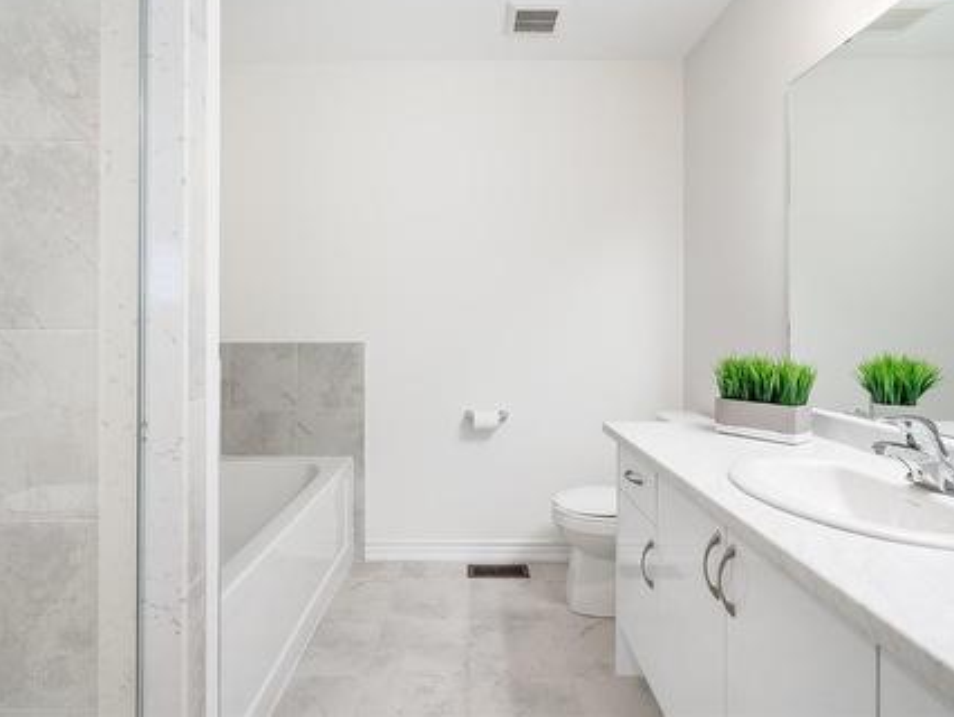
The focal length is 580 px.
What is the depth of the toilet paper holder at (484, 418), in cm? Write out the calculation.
Endpoints: (464, 418), (508, 418)
Physical span ~ 20.9 cm
Span in pixels = 508 - 464 = 44 px
Distance from the camera = focal length * physical span / span in pixels = 580 * 20.9 / 44 = 275.5 cm
